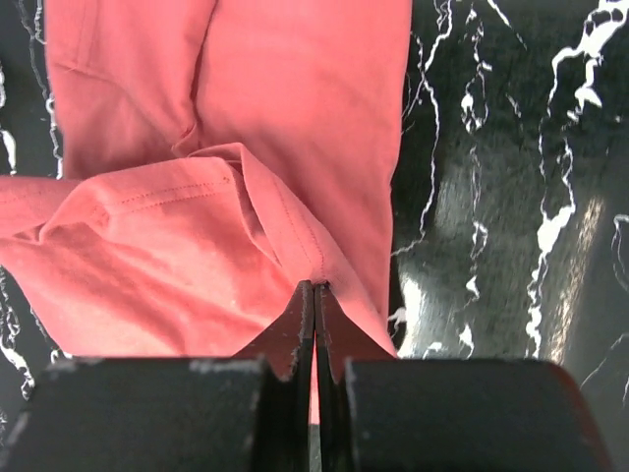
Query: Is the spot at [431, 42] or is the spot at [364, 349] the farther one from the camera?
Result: The spot at [431, 42]
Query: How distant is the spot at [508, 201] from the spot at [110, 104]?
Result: Around 243 millimeters
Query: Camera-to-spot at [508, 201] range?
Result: Around 213 millimeters
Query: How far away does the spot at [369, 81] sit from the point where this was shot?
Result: Around 207 millimeters
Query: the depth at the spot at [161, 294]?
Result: Around 217 millimeters
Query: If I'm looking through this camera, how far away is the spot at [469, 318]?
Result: Around 236 millimeters
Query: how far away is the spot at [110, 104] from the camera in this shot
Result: Around 235 millimeters
